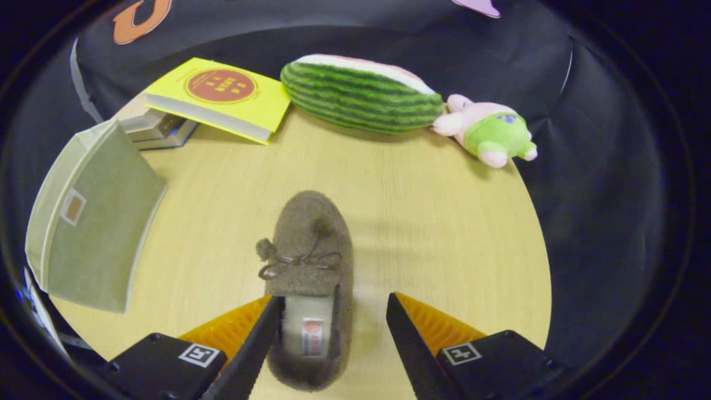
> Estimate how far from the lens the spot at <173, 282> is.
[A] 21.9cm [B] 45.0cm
A
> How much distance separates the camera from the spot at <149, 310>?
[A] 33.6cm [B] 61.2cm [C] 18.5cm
C
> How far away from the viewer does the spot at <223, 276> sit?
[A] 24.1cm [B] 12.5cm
A
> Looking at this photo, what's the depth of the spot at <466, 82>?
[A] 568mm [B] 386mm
A
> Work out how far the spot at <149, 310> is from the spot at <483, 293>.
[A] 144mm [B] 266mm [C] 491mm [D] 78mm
C
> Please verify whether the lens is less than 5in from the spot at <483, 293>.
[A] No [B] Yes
A
